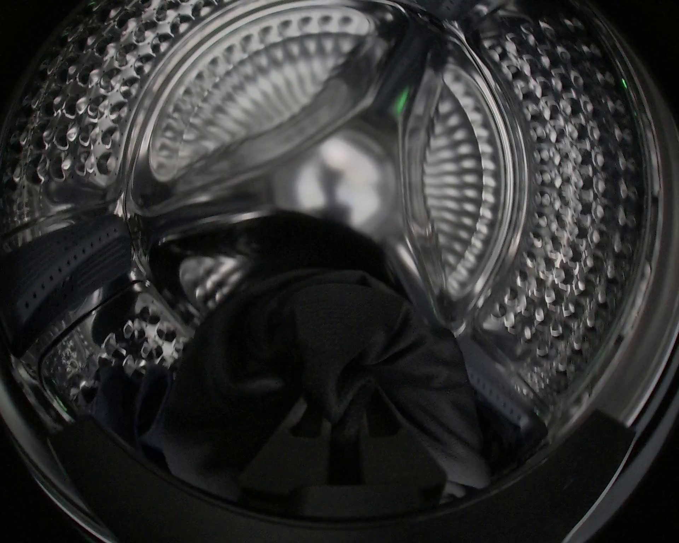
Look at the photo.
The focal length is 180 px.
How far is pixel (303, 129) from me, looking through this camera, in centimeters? 11.4 cm
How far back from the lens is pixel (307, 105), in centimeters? 10.7 cm
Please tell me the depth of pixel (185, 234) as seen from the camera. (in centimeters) 14.9 cm
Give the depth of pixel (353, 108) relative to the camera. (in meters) 0.109 m
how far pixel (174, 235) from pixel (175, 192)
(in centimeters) 4.5 cm
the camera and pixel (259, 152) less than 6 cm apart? no
